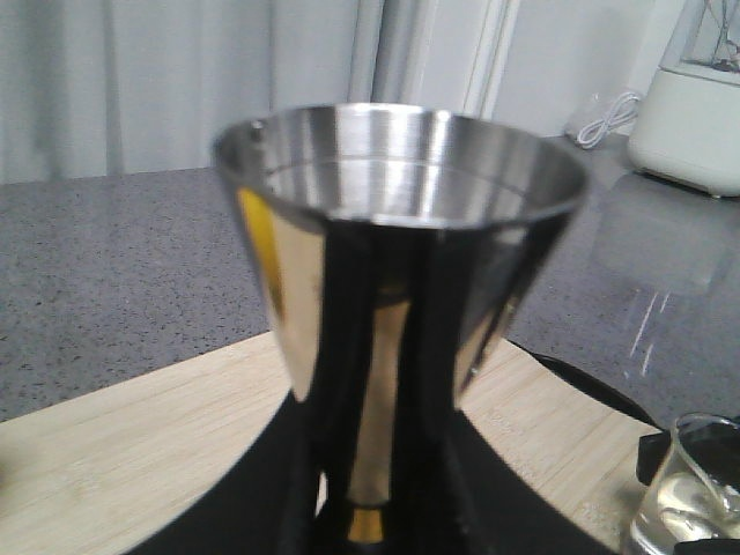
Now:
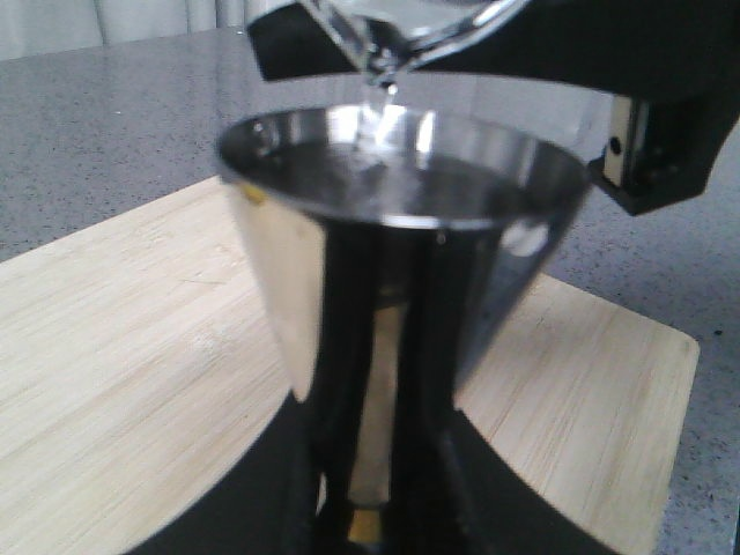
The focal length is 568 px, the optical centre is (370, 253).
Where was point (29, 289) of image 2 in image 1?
[210, 388]
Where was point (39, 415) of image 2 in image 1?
hidden
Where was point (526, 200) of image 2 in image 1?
moved
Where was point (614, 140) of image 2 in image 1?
moved
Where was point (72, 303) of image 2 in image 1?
[244, 407]
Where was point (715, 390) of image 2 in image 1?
out of view
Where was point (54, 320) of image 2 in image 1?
[230, 422]
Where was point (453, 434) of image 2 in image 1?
on the gripper
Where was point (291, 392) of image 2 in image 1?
on the gripper
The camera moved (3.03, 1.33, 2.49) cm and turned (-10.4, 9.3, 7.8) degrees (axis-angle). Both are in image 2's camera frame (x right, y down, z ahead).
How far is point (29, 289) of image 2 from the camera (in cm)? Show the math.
Match in image 1: (210, 388)
Lens distortion: small
Corrected for the turn = (210, 388) rotated by (10.4, -9.3, -7.8) degrees = (125, 314)
Shift in x = 125 - 29 = 96 px
Pixels from centre = 125 - 370 = -245 px
Depth = (focal length * move right - pixels from centre * move ahead) / shift = (568 * 3.03 - (-245) * 2.49) / 96 = (1721.04 - (-610.05)) / 96 = 2331.09 / 96 = 24.3 cm
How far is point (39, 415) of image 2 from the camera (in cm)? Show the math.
Match in image 1: hidden, so can't triangulate
Estimated depth: about 19.7 cm
